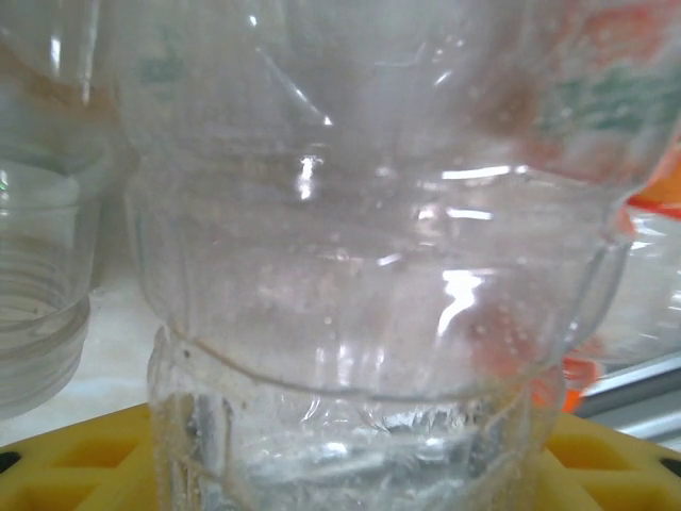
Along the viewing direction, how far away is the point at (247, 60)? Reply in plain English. From the viewpoint of this photo, the point at (247, 60) is 4 in away.
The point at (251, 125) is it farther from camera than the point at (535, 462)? yes
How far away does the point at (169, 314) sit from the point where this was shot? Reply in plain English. The distance between the lens and the point at (169, 314) is 5 in.
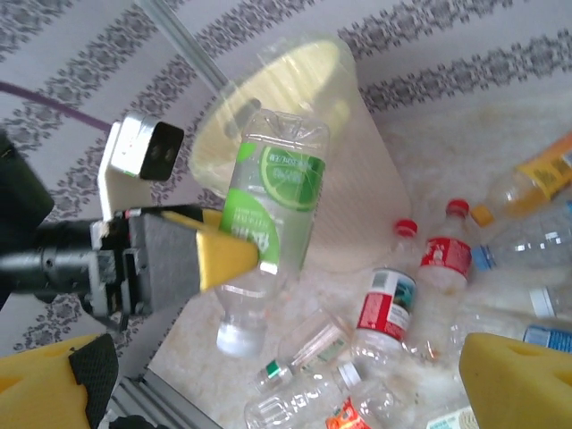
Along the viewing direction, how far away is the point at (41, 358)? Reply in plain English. From the viewpoint of this photo, the point at (41, 358) is 3 in away.
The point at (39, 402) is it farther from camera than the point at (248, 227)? no
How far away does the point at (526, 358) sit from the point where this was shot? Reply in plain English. The distance between the lens and the point at (526, 358) is 3 in.
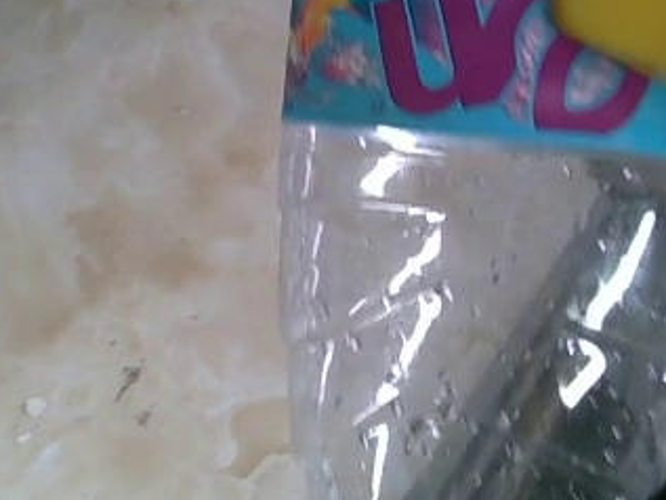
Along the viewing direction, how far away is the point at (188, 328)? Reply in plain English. From the viewpoint of this photo, the point at (188, 328) is 14 in away.
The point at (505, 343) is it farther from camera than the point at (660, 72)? yes
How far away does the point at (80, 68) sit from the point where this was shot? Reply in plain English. The distance between the lens and the point at (80, 68) is 14 in.
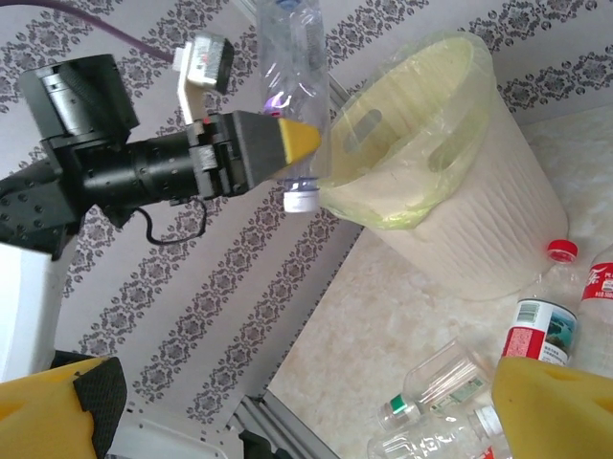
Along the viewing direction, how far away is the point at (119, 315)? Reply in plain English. From the viewpoint of this photo, the point at (119, 315) is 29 in away.
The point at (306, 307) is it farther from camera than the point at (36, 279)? yes
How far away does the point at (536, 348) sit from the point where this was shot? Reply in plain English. The distance between the lens and the point at (536, 348) is 16 in.
